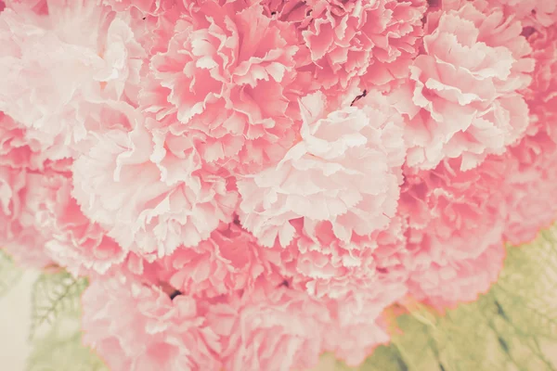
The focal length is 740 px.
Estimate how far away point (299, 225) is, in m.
0.310
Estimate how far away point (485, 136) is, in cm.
29.3
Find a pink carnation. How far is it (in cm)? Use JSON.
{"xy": [329, 174], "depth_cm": 27.7}
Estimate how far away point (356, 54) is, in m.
0.278
